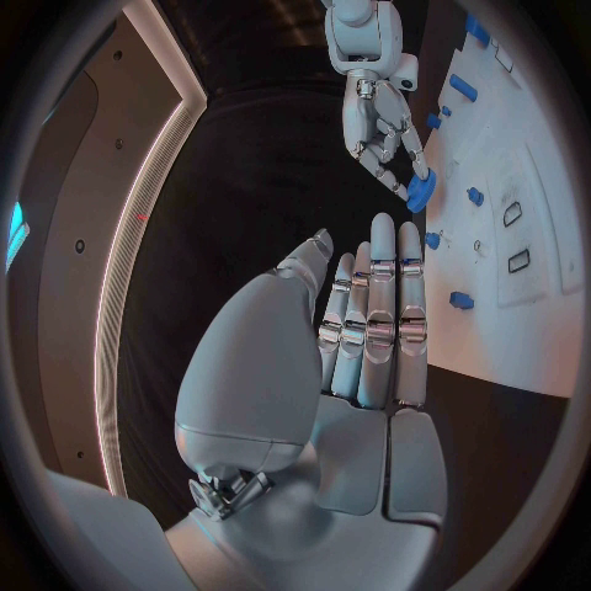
Quick one: depth of the point at (148, 299) (m)? -> 0.751 m
camera to the point at (192, 171) distance pls
Give it in m. -> 0.847 m
How much distance separates the camera from the point at (240, 197) (m)? -> 0.692 m
Which one is less deep in the scene, the point at (184, 177) or the point at (336, 168)? -> the point at (336, 168)
Give an estimate of the distance between the point at (246, 112) and the point at (192, 171). Give it in m. -> 0.486 m
I want to know how far the point at (246, 112) is from the camera. Give it in m. -> 0.841 m
